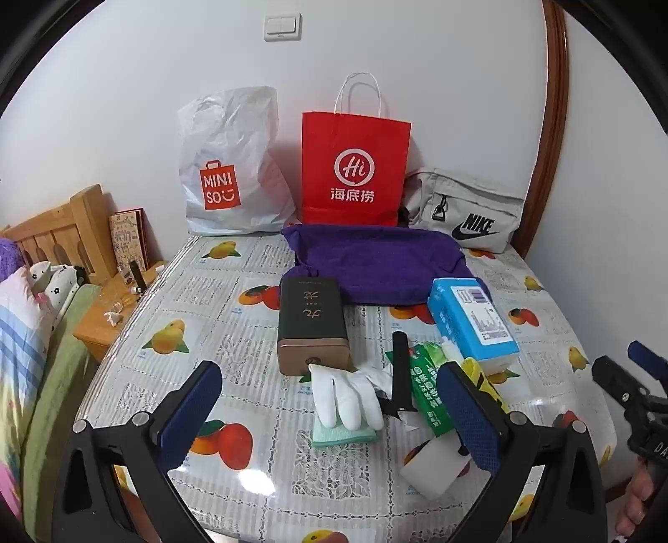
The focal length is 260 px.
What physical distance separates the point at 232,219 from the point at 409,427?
489 mm

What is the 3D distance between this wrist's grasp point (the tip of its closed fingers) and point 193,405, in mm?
73

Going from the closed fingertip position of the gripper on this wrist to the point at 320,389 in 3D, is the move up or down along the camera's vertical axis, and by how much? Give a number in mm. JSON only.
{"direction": "down", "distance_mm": 70}

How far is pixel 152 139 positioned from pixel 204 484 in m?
0.818

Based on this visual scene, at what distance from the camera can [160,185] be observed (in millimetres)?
609

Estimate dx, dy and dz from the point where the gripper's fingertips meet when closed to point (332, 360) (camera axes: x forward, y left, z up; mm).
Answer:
(156, -3, -45)

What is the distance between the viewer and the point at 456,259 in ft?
1.539

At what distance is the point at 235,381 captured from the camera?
0.285 meters

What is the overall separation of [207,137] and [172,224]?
16.76 inches

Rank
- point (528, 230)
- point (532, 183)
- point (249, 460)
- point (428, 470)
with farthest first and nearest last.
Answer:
point (528, 230)
point (532, 183)
point (249, 460)
point (428, 470)

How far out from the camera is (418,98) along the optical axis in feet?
1.589

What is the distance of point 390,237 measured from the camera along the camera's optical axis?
553 millimetres

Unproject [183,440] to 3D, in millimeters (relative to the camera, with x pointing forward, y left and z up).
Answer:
(66, 50, -51)

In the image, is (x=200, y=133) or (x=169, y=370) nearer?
(x=169, y=370)

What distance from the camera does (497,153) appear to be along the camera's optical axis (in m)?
0.553

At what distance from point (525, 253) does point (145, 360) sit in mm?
1053

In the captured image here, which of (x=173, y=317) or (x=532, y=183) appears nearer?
(x=173, y=317)

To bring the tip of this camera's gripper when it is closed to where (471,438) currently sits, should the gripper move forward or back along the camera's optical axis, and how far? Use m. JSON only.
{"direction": "back", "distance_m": 0.060}

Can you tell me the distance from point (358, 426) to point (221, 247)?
0.441 metres

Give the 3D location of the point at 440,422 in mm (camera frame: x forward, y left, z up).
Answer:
(223, -114, -138)

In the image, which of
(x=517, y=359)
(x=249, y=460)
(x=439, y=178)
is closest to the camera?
(x=249, y=460)

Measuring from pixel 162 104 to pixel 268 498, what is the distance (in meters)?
0.870

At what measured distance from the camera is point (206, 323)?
35.1 cm

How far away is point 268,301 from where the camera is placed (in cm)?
39.9

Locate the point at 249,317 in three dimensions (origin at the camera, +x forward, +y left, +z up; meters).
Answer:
(0.371, 0.121, -0.041)

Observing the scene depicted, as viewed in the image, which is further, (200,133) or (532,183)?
(532,183)

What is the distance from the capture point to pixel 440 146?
0.563m
